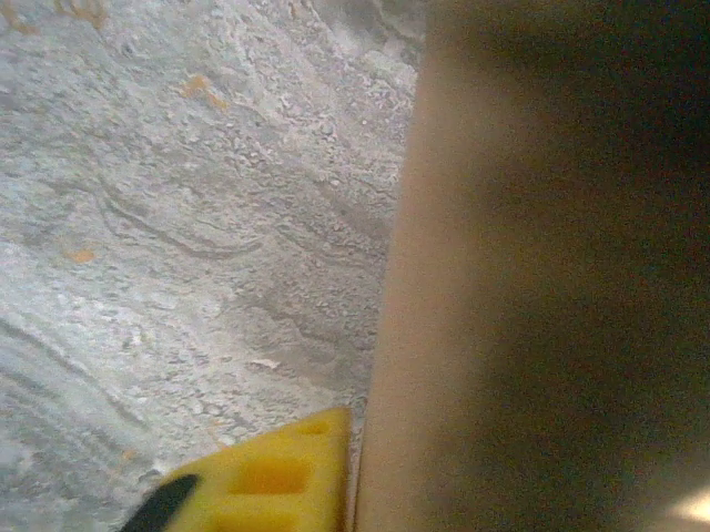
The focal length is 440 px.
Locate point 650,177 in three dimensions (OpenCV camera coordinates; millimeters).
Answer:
(95, -29, 142)

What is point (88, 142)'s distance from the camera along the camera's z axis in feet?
0.428

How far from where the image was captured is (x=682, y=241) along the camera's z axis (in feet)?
0.465

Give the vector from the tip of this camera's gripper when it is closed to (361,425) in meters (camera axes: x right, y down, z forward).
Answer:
(-0.001, 0.019, 0.055)

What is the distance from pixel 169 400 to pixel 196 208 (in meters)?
0.063

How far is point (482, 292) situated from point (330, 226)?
0.175ft

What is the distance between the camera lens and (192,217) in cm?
13.6

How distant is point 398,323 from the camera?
14.1cm

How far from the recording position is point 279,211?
0.139 metres

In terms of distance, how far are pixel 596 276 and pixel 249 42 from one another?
134 millimetres

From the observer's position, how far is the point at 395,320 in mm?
142

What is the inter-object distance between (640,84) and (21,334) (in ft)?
0.699

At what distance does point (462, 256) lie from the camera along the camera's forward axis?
14.0 centimetres

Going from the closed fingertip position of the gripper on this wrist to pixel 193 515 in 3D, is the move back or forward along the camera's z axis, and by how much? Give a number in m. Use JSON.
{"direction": "back", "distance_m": 0.038}

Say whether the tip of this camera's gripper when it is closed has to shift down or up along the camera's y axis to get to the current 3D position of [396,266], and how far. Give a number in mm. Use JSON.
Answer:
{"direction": "up", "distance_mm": 35}

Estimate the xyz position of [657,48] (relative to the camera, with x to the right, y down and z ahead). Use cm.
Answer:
(9.8, -7.2, 14.2)

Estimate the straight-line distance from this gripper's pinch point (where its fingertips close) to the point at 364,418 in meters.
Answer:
0.054

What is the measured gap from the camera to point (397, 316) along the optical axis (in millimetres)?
142

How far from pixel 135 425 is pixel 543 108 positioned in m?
0.167

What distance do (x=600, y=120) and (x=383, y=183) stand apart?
0.074m

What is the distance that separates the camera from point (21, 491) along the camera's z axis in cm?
13.7

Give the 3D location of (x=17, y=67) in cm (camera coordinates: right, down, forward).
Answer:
(-10.1, -5.9, 12.6)
